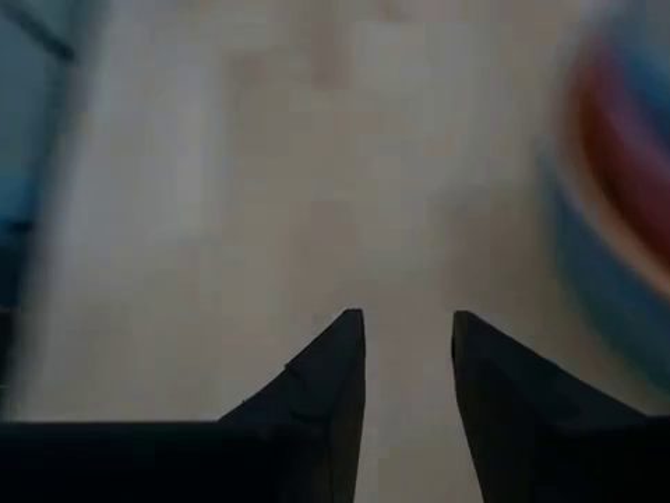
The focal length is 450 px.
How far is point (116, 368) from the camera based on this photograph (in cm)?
23.5

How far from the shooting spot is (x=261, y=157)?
265mm

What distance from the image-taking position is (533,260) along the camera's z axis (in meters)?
0.20

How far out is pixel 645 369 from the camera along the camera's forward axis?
6.79 inches

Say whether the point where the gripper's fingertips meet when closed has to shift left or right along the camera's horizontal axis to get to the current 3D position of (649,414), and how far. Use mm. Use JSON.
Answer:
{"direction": "right", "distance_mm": 105}

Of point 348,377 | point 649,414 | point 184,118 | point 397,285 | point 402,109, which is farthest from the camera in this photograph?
point 184,118

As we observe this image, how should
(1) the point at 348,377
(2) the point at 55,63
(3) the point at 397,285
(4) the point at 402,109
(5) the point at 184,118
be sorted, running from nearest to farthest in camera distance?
(1) the point at 348,377
(3) the point at 397,285
(4) the point at 402,109
(5) the point at 184,118
(2) the point at 55,63

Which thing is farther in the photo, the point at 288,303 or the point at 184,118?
the point at 184,118

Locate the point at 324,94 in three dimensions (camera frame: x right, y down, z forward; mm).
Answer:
(-6, -93, 271)

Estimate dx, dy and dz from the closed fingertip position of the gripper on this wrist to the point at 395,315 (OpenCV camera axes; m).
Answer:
(0.012, 0.010, 0.100)

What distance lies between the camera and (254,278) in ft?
0.77

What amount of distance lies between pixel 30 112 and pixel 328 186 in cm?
24.5

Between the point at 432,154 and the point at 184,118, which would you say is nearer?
the point at 432,154

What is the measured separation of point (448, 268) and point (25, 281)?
0.797 ft

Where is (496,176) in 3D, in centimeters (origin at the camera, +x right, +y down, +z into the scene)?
(8.0, -3.7, 22.1)

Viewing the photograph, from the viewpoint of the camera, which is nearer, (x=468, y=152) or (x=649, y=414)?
(x=649, y=414)

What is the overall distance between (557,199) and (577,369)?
7.9 cm

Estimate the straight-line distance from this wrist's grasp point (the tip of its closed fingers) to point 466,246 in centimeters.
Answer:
11.5

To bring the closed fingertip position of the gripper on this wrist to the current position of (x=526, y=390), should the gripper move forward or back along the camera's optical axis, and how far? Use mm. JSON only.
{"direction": "back", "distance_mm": 44}

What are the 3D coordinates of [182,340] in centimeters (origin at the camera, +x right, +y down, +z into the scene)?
(-7.6, 4.4, 23.1)

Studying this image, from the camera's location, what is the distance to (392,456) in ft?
0.61

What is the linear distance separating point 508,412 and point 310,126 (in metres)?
0.22

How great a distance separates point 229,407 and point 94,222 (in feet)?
0.48

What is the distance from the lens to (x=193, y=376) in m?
0.22

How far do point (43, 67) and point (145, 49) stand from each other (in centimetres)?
8.9

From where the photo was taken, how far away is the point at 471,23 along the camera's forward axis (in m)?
0.26

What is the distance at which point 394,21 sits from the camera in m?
0.28
